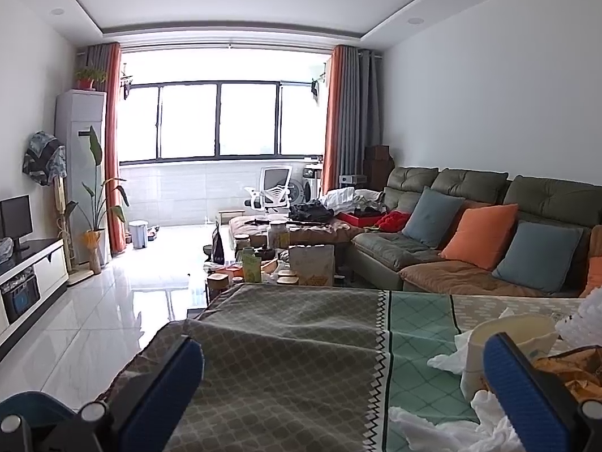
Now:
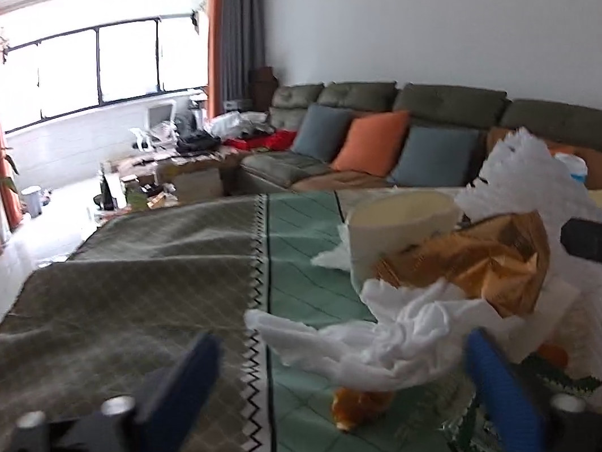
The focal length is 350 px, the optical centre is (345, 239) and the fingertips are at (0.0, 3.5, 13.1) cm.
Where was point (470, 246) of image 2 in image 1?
[561, 370]
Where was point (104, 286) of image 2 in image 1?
[238, 354]
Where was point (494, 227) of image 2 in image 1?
[581, 356]
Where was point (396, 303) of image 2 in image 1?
[498, 412]
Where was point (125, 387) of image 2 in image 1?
[259, 444]
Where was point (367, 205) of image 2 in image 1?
[484, 325]
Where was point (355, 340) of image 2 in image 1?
[463, 436]
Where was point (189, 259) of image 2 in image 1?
[320, 344]
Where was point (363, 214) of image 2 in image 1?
[480, 333]
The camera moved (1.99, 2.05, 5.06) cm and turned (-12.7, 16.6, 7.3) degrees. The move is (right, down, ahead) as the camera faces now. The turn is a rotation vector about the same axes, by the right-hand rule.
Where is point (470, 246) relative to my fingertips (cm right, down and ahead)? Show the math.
Match in image 1: (561, 370)
Lens distortion: too large to triangulate
Estimated depth: about 17.5 cm
Right of the camera: about 6.6 cm
Down from the camera: about 0.4 cm
From the fingertips = (right, down, depth) - fingertips = (6.6, 0.4, 17.5) - (0.0, 3.5, 13.1) = (6.6, -3.1, 4.4) cm
Between the fingers? no
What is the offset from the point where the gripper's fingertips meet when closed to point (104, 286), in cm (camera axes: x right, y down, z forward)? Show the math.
Match in image 1: (238, 354)
Lens distortion: too large to triangulate
Estimated depth: about 22.9 cm
Right of the camera: about -19.3 cm
Down from the camera: about 3.8 cm
From the fingertips = (right, down, depth) - fingertips = (-19.3, 3.8, 22.9) - (0.0, 3.5, 13.1) = (-19.3, 0.3, 9.8) cm
Between the fingers? no
